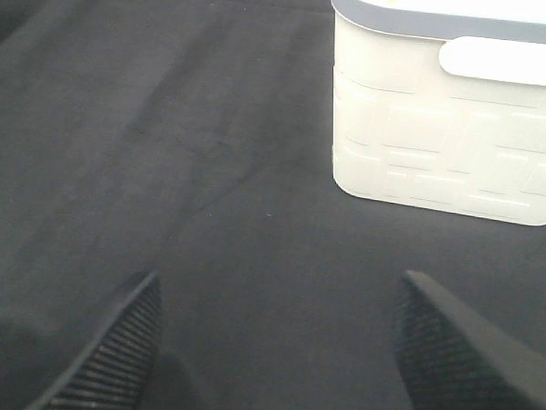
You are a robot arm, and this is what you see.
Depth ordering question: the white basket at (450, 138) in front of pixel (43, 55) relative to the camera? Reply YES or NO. YES
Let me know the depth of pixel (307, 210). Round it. 44 cm
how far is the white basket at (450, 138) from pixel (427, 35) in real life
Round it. 10 cm
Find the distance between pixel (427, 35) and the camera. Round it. 28 cm
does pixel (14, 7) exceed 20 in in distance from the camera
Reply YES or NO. YES
